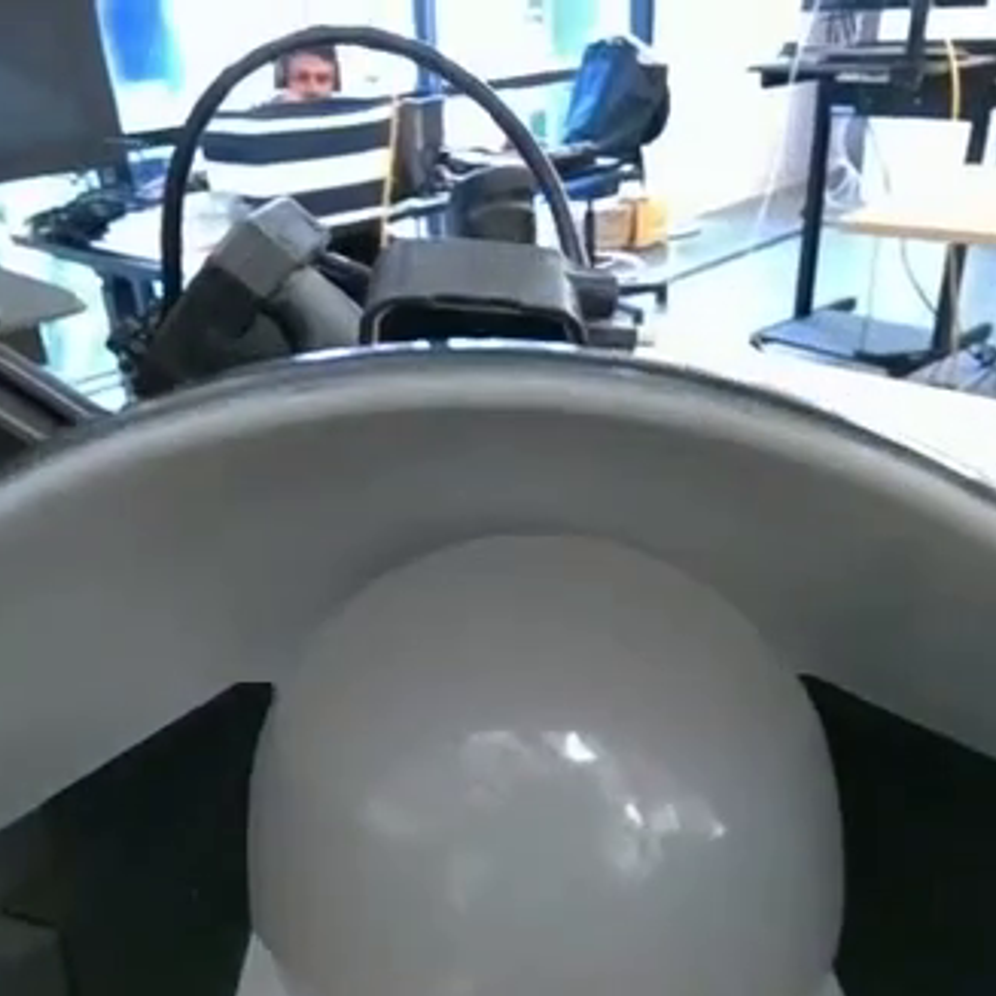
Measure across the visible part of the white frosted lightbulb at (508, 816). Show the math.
Physical size ≈ 5.3 cm
Edge pixels: (251, 816), (839, 816)
Apparent size = 839 - 251 = 588 px
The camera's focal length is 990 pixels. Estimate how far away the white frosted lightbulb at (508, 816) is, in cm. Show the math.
Depth = focal length · physical size / apparent size = 990 · 5.3 / 588 = 8.9 cm
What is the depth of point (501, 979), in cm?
8.1
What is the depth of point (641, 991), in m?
0.080
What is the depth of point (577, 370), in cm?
6.9
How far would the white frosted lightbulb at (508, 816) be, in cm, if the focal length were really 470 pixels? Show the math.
Depth = focal length · physical size / apparent size = 470 · 5.3 / 588 = 4.2 cm
